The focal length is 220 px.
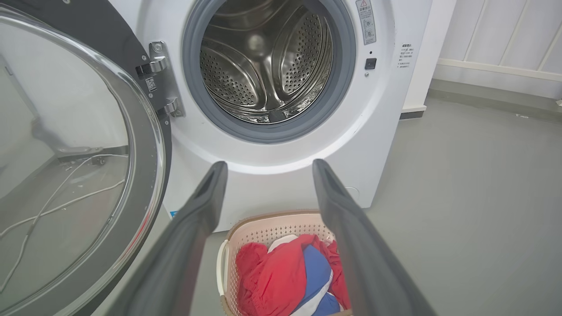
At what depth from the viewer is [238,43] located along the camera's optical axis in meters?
0.732

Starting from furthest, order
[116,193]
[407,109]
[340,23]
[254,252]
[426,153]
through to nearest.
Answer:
[407,109] → [426,153] → [254,252] → [340,23] → [116,193]

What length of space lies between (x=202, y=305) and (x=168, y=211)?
248mm

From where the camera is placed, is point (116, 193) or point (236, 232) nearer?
point (116, 193)

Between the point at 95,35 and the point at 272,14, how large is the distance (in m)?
0.582

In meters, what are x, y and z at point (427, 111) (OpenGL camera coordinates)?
(0.945, 0.258, -1.344)

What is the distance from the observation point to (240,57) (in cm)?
75.3

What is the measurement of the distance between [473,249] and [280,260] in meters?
0.575

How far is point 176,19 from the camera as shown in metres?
0.361

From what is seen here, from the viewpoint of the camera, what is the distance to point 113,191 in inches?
12.15

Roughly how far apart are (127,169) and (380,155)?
563mm

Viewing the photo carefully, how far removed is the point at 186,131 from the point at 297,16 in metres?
0.568

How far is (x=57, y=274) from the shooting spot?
0.803ft

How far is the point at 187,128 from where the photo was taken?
46.8cm

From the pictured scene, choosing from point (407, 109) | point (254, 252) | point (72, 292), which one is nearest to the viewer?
point (72, 292)

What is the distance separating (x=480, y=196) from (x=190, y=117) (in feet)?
3.257

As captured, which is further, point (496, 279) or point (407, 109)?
point (407, 109)

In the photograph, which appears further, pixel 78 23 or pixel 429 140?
pixel 429 140

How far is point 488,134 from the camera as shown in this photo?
108.4 centimetres

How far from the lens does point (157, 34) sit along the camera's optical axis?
0.367 metres

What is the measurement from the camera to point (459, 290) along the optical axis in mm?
510

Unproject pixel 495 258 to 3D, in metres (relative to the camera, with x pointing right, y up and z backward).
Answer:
(0.606, -0.298, -0.567)

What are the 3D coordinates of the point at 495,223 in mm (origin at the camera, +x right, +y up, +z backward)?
(695, -231, -657)
